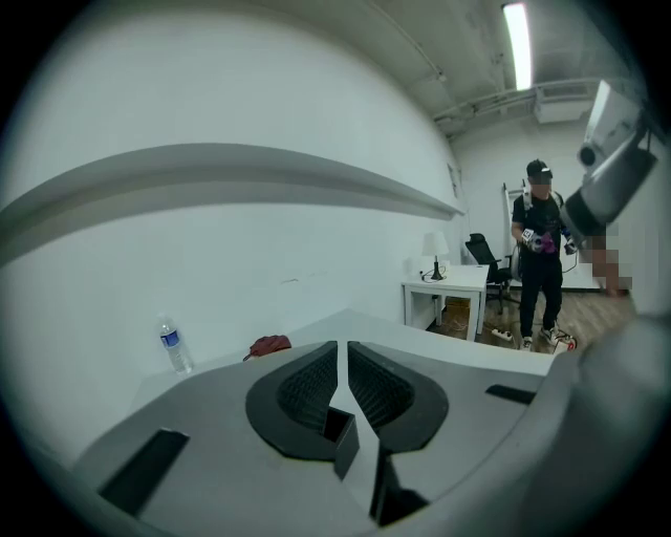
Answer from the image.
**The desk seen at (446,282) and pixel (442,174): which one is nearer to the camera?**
the desk seen at (446,282)

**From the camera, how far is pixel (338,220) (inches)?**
30.1 in

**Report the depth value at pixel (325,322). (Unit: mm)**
686 mm

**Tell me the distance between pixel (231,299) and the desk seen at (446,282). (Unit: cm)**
117.1 cm

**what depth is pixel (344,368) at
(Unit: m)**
0.385 m

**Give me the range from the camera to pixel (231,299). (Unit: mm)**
486 mm

